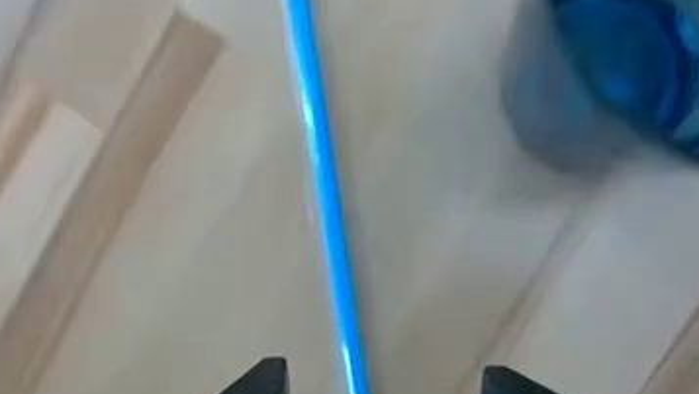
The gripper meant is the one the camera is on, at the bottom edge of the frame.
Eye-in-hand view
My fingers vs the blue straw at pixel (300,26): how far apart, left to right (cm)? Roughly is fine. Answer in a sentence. Compared with the fingertips, the blue straw at pixel (300,26) sits off to the side by 2 cm to the left.
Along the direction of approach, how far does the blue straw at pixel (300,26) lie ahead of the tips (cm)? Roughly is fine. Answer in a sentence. Projected onto the approach axis, the distance from the fingertips to the blue straw at pixel (300,26) comes to 15 cm.
